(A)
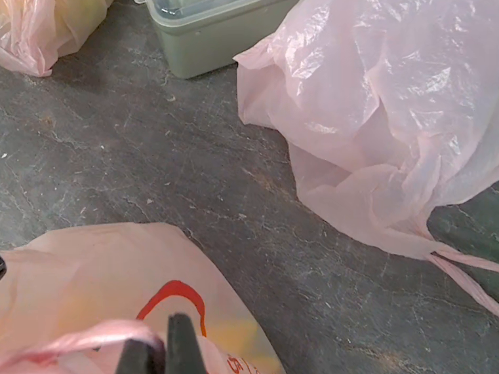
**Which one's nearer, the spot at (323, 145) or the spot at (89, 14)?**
spot at (323, 145)

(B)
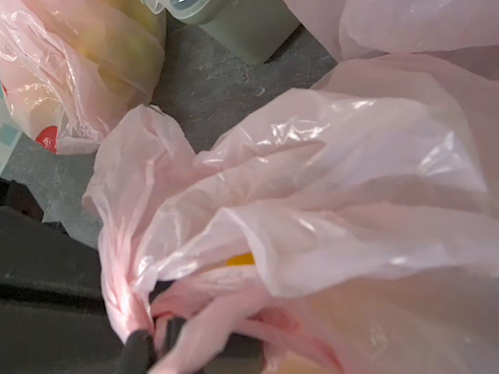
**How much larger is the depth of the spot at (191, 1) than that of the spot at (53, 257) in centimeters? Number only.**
19.8

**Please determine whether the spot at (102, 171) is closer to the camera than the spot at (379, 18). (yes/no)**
yes

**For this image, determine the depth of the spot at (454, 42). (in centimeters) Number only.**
24.3

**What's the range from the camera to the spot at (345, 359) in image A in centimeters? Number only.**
40.0

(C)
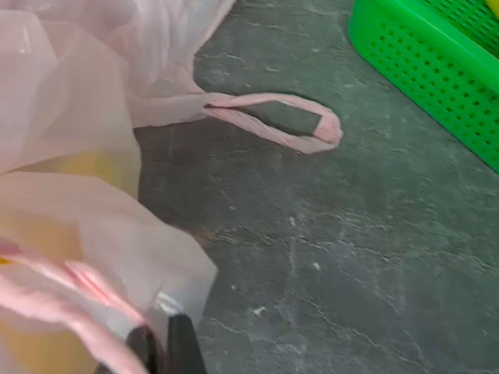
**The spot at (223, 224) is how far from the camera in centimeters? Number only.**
31.6

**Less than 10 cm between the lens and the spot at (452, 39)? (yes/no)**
no

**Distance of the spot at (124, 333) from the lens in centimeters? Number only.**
9.2

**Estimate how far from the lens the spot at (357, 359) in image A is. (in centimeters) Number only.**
40.2

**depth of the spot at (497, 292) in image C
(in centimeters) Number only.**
33.8

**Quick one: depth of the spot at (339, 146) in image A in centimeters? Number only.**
36.3

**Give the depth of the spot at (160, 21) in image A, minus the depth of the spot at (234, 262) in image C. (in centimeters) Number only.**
6.6

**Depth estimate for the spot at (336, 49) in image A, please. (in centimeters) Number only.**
33.0

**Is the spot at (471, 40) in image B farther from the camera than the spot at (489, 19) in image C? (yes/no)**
no

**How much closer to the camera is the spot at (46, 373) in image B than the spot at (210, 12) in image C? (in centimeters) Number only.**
16.0

